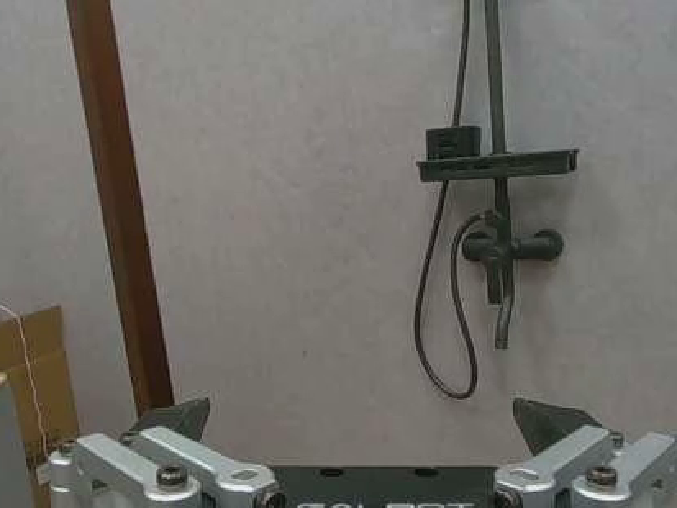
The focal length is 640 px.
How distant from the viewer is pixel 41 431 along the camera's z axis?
201.3 centimetres

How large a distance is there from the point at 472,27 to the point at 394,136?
0.272 metres

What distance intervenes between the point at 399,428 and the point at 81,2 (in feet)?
3.785

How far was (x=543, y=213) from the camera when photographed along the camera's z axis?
4.171ft

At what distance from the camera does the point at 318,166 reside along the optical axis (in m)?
1.497

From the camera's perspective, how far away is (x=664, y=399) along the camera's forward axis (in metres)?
1.224

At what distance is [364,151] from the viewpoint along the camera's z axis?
1433 mm

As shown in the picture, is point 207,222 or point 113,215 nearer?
point 113,215

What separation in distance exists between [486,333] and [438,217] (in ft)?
0.882

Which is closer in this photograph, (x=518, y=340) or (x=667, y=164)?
(x=667, y=164)

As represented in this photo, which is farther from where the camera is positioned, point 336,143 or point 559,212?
point 336,143

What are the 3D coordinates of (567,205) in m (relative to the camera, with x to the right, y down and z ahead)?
(0.444, -0.094, 1.245)

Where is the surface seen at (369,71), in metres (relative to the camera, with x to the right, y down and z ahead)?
(0.067, -0.394, 1.391)

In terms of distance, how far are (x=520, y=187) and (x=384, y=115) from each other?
0.331 meters

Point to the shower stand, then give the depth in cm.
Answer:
(489, 163), 117.5 cm

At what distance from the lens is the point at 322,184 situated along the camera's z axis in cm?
150.4

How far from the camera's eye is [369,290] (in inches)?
58.75

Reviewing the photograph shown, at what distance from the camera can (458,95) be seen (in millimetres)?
1288
